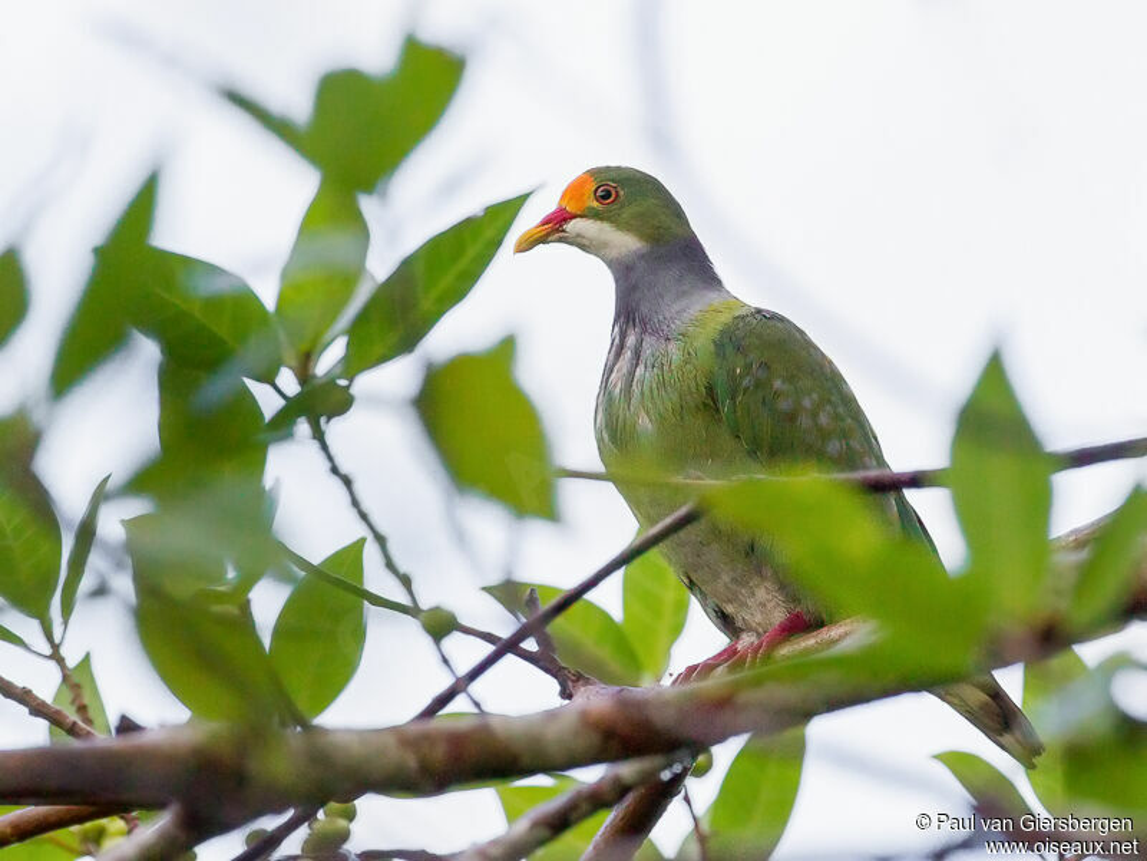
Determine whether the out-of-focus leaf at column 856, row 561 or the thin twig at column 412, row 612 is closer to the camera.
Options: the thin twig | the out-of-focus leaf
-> the out-of-focus leaf
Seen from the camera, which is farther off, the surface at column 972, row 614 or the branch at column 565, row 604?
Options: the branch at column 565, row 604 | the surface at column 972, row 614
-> the branch at column 565, row 604
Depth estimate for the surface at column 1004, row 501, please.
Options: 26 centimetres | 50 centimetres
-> 50 centimetres
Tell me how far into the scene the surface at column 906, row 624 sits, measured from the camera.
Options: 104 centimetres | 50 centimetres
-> 50 centimetres
